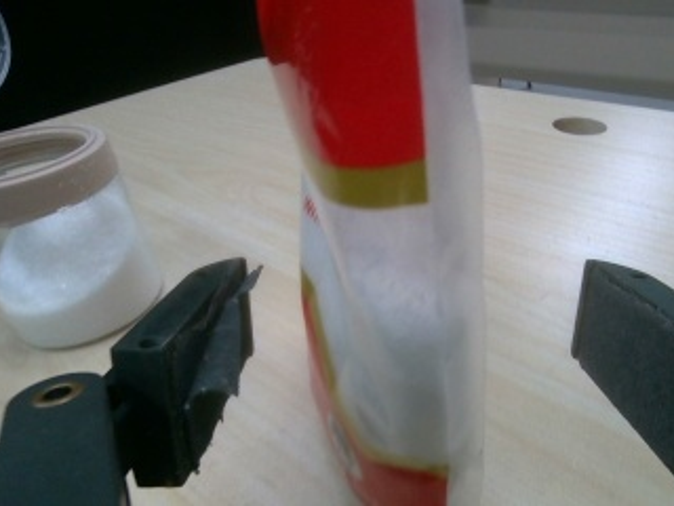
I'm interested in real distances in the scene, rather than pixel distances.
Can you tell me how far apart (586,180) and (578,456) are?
239 mm

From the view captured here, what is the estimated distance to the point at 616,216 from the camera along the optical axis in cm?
29.6

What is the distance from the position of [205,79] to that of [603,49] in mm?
864

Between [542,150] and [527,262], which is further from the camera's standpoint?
[542,150]

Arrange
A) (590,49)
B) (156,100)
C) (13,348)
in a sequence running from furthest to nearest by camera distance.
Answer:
(590,49) → (156,100) → (13,348)

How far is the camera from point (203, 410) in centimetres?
7.4

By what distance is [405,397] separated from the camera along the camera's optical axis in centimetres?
9.7

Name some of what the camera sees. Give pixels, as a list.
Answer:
- bag [388, 243]

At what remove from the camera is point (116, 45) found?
0.70 m

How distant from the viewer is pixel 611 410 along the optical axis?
181mm

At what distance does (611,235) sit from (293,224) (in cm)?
21.0

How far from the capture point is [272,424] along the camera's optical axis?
194 millimetres

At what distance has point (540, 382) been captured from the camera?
195mm

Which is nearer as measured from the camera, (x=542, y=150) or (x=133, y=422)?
(x=133, y=422)

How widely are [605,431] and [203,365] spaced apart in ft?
0.56

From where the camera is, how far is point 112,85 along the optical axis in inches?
27.73

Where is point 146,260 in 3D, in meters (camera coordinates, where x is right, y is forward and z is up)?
(-0.105, 0.262, -0.004)

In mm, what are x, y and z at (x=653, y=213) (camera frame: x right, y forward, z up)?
(214, 293, 26)
